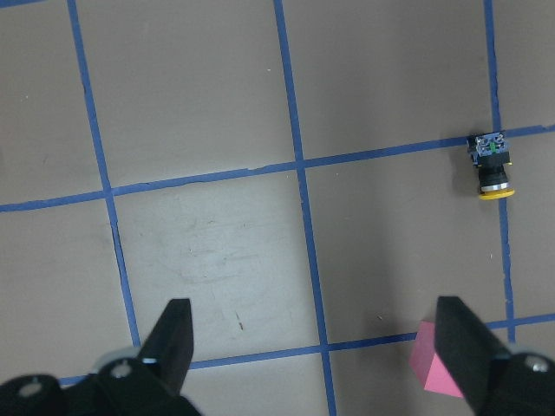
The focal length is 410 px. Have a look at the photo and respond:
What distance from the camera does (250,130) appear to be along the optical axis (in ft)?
1.595

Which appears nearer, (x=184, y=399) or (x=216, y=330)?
(x=184, y=399)

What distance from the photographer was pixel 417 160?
490 mm

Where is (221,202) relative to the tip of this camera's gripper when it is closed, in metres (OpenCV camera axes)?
(-0.088, -0.044, 0.338)

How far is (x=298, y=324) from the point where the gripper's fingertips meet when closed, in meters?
0.374

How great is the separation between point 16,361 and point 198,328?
24.3cm

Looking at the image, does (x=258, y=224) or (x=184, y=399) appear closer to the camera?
(x=184, y=399)

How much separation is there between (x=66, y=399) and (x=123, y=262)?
43.7cm

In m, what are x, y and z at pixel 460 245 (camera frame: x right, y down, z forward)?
(0.218, 0.048, 0.503)

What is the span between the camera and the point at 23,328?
0.518m

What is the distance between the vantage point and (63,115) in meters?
0.484

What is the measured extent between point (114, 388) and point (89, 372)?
509 millimetres

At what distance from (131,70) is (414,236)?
0.394 m

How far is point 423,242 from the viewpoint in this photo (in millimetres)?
502

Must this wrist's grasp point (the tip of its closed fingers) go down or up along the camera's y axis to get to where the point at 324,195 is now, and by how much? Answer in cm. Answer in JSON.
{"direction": "up", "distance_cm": 5.3}

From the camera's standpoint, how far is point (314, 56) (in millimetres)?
475

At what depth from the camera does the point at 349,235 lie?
1.646 feet

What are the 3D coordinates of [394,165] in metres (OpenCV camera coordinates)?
(0.133, -0.049, 0.491)

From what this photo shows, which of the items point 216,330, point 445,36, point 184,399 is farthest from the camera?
point 216,330

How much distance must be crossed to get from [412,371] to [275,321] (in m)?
0.189

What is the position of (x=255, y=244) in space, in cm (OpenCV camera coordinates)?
(-3.6, 4.7, 50.4)

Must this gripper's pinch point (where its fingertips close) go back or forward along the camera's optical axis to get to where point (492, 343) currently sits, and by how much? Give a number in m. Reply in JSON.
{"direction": "back", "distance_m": 0.049}

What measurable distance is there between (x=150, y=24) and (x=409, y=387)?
1.811ft

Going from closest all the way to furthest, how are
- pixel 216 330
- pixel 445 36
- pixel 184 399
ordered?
pixel 184 399, pixel 445 36, pixel 216 330

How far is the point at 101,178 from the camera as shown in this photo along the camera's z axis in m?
0.494

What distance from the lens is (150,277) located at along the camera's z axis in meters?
0.509
